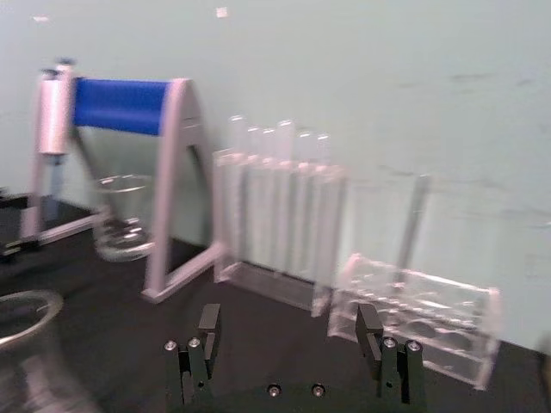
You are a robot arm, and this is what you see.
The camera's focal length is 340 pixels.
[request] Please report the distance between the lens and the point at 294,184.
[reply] About 45.7 centimeters
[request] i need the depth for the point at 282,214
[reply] About 48.1 centimeters
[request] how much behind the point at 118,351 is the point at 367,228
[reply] About 8.4 centimeters
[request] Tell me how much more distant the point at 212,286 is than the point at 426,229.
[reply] About 7.2 centimeters
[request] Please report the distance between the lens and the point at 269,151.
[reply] About 41.3 centimeters
